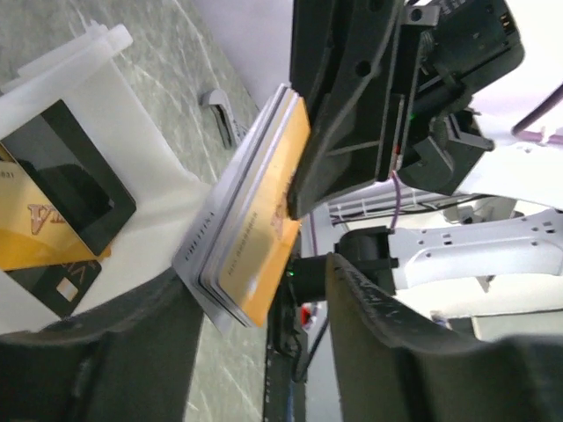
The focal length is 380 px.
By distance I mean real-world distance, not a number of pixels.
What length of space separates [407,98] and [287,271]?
338 mm

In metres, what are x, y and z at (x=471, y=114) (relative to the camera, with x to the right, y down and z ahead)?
(0.168, -0.085, 0.332)

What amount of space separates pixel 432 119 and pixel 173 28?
0.273m

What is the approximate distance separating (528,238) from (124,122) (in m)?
0.413

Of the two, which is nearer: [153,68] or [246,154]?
[246,154]

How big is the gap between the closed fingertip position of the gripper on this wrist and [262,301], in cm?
2.0

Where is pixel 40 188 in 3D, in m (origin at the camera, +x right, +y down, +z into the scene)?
(-0.130, -0.012, 0.203)

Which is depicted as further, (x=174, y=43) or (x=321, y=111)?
(x=174, y=43)

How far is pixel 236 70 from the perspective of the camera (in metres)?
0.562

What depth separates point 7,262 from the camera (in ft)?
0.587

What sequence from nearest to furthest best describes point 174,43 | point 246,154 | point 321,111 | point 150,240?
point 246,154
point 321,111
point 150,240
point 174,43

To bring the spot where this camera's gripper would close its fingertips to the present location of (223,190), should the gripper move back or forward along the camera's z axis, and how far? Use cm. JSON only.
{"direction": "back", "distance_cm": 1.9}

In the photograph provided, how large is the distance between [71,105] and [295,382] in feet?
1.319

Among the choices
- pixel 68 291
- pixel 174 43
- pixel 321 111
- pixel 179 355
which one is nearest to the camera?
pixel 179 355

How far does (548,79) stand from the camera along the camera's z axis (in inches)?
22.32

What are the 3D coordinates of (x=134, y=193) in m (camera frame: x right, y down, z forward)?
(-0.107, -0.012, 0.275)

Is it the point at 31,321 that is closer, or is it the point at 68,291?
the point at 31,321

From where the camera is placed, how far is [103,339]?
0.066 meters

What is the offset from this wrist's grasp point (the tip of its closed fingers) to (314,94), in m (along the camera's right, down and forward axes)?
(0.022, -0.076, 0.039)

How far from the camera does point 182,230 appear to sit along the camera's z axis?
0.766 feet

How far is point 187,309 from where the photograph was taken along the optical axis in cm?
12.3

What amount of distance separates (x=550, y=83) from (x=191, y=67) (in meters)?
0.536

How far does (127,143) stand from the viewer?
10.11 inches

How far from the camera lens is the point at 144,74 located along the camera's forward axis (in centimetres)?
32.8

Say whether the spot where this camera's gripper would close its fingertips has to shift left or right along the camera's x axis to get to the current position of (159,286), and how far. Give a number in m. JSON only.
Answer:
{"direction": "left", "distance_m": 0.027}

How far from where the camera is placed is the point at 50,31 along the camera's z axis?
244 mm

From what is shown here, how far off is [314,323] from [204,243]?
0.512 m
